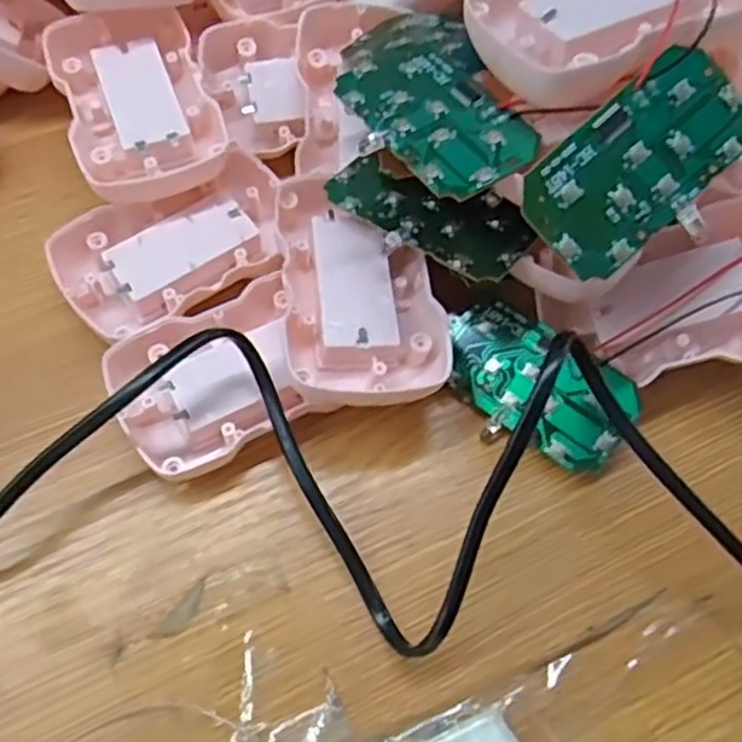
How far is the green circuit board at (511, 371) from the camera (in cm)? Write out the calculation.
Edges: (450, 331), (620, 439)
Real size: about 7.1 cm
Apparent size = sqrt((620 - 450)^2 + (439 - 331)^2) = 201 px
Focal length: about 780 px
Depth = focal length * real size / apparent size = 780 * 7.1 / 201 = 27.6 cm
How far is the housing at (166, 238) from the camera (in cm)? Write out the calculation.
Edges: (54, 280), (278, 185)
Real size: about 9.1 cm
Apparent size = sqrt((278 - 54)^2 + (280 - 185)^2) = 243 px
Depth = focal length * real size / apparent size = 780 * 9.1 / 243 = 29.2 cm
